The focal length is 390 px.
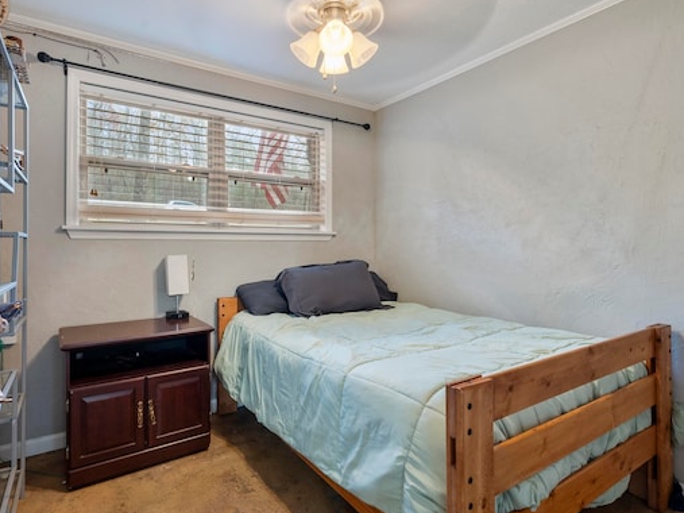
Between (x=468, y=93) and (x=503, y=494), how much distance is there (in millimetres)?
2409

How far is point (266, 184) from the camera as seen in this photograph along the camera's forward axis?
117 inches

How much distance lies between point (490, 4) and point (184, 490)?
2820 mm

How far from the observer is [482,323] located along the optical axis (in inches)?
90.4

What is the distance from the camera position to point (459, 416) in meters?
1.00

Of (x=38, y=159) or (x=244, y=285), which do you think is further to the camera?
(x=244, y=285)

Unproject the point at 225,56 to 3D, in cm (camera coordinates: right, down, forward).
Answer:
(-75, -129, 251)

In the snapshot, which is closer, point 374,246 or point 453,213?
point 453,213

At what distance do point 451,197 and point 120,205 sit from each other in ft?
7.17

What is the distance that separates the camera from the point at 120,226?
231cm

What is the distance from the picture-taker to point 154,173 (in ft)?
8.15

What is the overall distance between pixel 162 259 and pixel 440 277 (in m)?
1.92

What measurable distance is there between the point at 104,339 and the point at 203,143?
1.43 meters

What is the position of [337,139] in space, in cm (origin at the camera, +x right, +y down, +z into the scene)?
(-4, -97, 329)

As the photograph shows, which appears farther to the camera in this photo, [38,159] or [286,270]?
[286,270]

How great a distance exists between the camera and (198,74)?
8.55 feet

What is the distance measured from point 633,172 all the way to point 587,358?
113 cm

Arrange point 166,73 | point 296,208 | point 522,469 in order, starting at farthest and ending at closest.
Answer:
point 296,208 → point 166,73 → point 522,469

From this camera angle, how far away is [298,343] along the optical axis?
1876 millimetres

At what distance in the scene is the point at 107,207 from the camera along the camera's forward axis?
2.30 metres

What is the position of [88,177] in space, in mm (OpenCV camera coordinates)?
(-1498, -465, 2252)

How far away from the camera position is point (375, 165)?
349 cm

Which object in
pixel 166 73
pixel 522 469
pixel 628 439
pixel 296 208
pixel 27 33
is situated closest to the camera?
pixel 522 469
